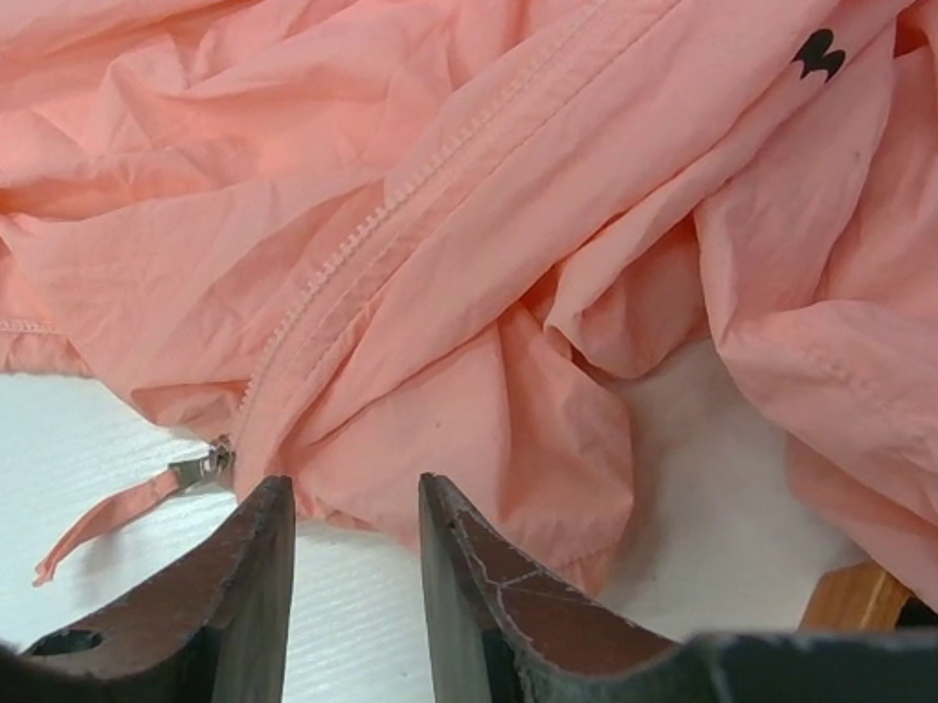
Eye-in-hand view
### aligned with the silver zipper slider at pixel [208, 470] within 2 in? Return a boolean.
False

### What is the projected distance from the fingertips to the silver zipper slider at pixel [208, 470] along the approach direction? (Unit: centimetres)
6.9 cm ahead.

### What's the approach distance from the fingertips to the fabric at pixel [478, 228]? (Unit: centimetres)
8.4 cm more.

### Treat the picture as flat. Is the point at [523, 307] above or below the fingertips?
The point at [523, 307] appears above the fingertips in the picture.

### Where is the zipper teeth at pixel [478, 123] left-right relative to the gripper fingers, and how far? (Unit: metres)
0.032 m to the right, approximately.

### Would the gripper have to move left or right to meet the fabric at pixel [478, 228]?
Right, as far as I can tell.

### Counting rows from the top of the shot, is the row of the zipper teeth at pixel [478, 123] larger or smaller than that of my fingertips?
The row number is smaller for the zipper teeth at pixel [478, 123].

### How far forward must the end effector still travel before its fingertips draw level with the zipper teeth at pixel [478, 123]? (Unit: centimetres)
10.9 cm ahead.

